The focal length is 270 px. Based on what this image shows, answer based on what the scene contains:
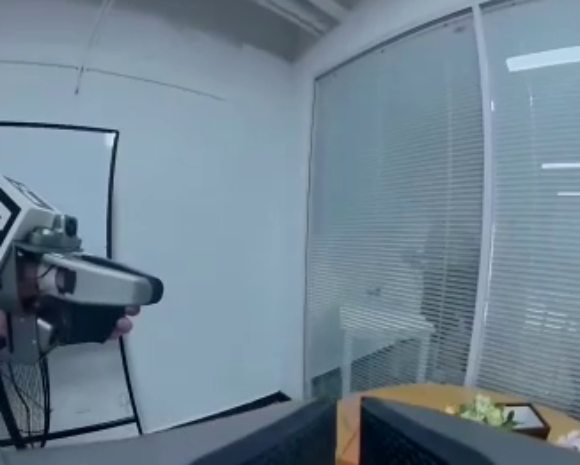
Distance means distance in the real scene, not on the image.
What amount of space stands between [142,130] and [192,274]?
86.6cm

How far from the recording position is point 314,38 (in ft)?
6.010

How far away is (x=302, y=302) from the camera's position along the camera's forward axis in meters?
1.763

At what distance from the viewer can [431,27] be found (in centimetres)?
107.8

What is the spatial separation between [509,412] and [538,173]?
32.22 inches

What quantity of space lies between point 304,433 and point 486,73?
4.405 ft

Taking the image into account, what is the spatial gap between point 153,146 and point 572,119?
1951 millimetres

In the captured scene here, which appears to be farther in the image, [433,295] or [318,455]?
[433,295]

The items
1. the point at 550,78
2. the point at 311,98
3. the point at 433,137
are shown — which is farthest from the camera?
the point at 311,98

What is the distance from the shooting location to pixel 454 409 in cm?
48.7

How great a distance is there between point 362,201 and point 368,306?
22.23 inches

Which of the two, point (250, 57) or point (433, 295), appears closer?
point (433, 295)

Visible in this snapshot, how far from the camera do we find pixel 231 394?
5.574ft

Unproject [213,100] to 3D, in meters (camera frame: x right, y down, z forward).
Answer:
(-0.506, -0.843, 1.697)

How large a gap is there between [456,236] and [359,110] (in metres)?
0.916

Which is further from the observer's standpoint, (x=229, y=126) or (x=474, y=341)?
(x=229, y=126)

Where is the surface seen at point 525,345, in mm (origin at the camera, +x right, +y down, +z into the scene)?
(846, 398, 677)

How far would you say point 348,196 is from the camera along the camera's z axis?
1.491 meters

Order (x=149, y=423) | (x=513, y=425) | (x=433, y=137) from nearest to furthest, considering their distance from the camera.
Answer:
(x=513, y=425)
(x=433, y=137)
(x=149, y=423)

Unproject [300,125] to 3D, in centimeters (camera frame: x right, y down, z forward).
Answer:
(5.6, -75.7, 187.7)

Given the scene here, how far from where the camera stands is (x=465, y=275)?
91.4 centimetres

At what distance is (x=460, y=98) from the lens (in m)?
0.970

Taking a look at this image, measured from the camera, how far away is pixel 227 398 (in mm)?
1683
